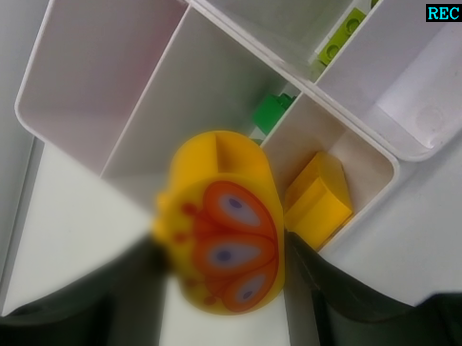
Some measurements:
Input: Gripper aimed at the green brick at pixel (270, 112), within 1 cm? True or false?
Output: false
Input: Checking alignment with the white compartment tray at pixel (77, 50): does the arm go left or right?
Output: left
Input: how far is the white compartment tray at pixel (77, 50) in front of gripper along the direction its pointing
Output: around 9 cm
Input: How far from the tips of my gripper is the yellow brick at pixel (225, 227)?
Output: around 3 cm
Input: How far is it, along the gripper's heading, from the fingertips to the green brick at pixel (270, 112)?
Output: around 9 cm
